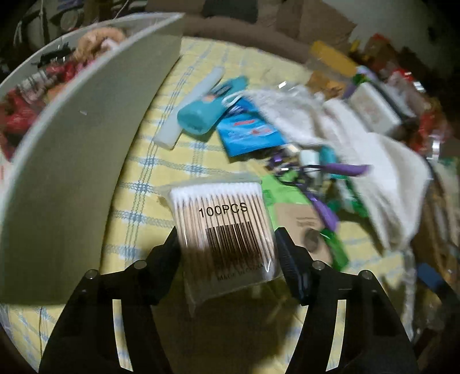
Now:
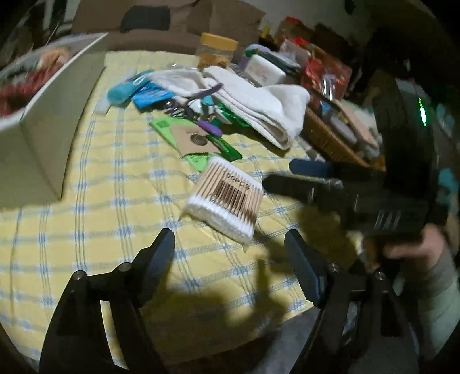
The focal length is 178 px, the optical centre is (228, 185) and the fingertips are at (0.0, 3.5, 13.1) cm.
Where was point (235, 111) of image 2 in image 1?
[360, 194]
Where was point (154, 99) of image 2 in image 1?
[253, 142]
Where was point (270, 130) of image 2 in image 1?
[386, 226]
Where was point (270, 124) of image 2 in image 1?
[389, 219]
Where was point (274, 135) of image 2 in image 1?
[387, 234]
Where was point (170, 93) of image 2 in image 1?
[278, 133]
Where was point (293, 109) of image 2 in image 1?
[411, 197]
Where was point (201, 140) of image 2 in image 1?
[313, 242]
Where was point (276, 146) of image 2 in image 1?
[384, 247]
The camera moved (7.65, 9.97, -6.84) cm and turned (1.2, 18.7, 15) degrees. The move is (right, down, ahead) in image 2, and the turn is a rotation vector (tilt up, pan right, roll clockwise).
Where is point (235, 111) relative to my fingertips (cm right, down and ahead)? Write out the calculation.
In image 1: (360, 194)
Lens distortion: large, but it has little effect on this depth
With the camera's turn undone = (360, 194) rotated by (-1.2, -18.7, -15) degrees = (285, 174)
Parallax in y = 174 - 111 = 63 px
Pixels from centre = 174 - 185 = -11 px
Depth = (focal length * move down - pixels from centre * move ahead) / parallax = (178 * 9.97 - (-11) * (-6.84)) / 63 = (1774.66 - 75.24) / 63 = 1699.42 / 63 = 27.0 cm
Right of the camera: about 1.1 cm
Down from the camera: about -12.0 cm
From the fingertips = (right, down, depth) - fingertips = (1.1, -12.0, 27.0) - (0.0, 3.5, 13.1) = (1.1, -15.5, 13.9) cm
Would the fingertips close on that exact spot? no
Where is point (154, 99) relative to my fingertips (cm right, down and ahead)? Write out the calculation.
In image 1: (253, 142)
Lens distortion: too large to triangulate
Depth: about 24.2 cm
Right of the camera: about -11.9 cm
Down from the camera: about -13.7 cm
From the fingertips = (right, down, depth) - fingertips = (-11.9, -13.7, 24.2) - (0.0, 3.5, 13.1) = (-11.9, -17.2, 11.1) cm
Would the fingertips close on that exact spot? no
